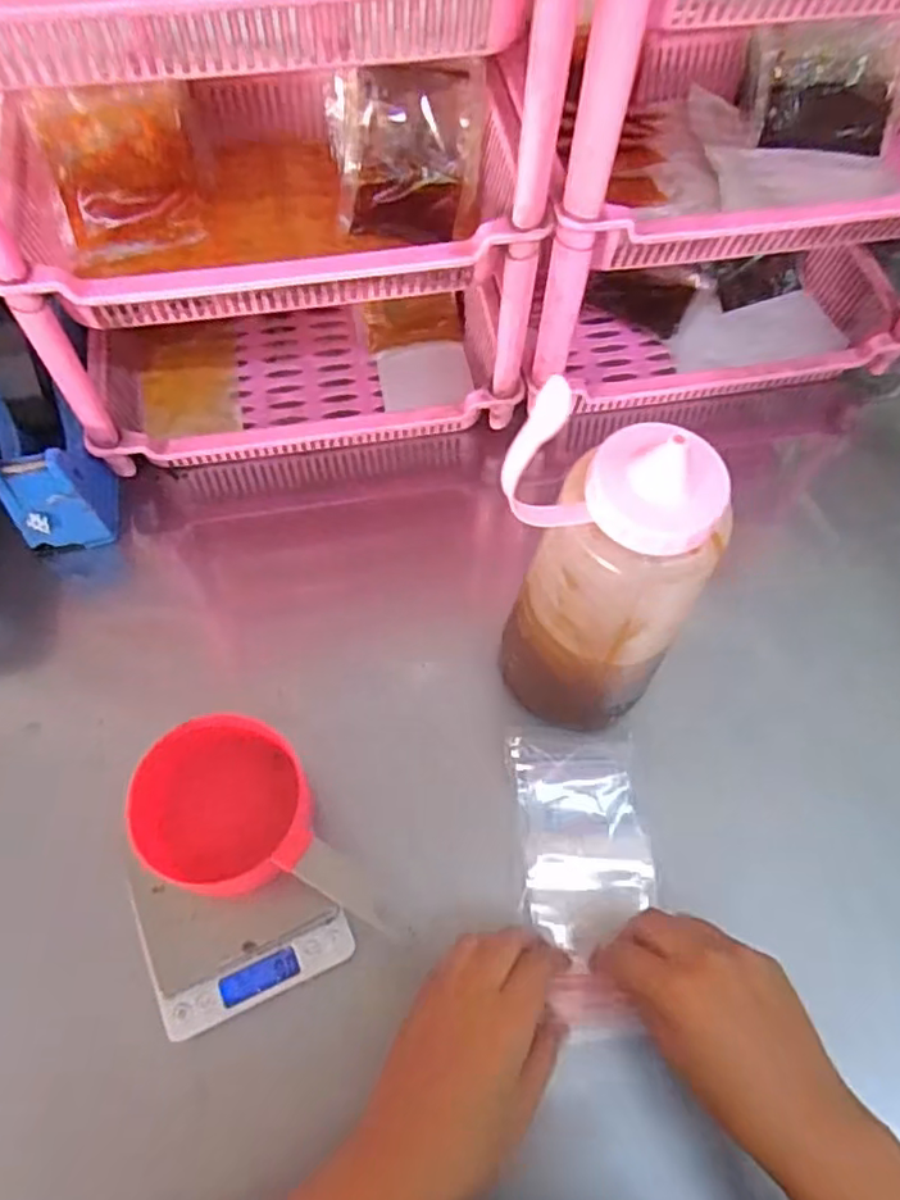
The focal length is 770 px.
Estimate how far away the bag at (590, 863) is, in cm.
44.8
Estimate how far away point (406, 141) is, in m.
0.475
